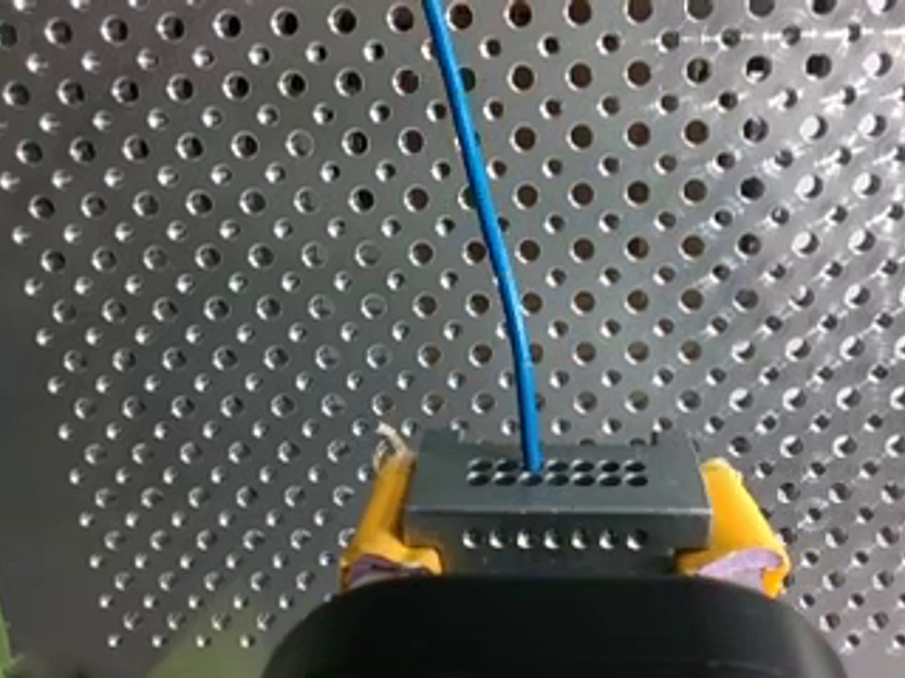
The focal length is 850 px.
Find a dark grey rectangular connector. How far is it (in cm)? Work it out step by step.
Pixel: (603, 515)
Endpoints: (408, 502), (708, 502)
Apparent span = 708 - 408 = 300 px
True span ~ 4.4 cm
Depth = focal length * true span / apparent span = 850 * 4.4 / 300 = 12.5 cm
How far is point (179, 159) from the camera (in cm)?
30.9
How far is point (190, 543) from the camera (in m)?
0.36
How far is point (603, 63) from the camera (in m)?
0.29
